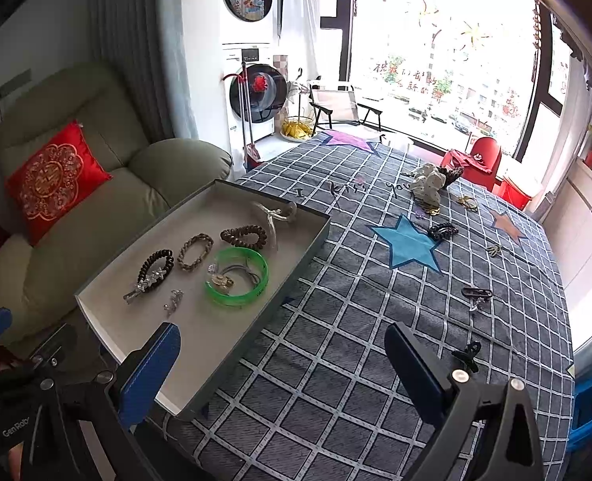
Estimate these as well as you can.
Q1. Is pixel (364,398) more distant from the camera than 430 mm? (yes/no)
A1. no

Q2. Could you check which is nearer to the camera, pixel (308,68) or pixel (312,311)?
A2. pixel (312,311)

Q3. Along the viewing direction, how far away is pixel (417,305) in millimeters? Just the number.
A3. 265

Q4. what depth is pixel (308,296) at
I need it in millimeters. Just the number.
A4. 267

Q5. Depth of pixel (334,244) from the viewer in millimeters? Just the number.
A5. 330

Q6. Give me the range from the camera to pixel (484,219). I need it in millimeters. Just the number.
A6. 416

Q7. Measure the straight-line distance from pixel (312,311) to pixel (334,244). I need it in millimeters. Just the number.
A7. 109

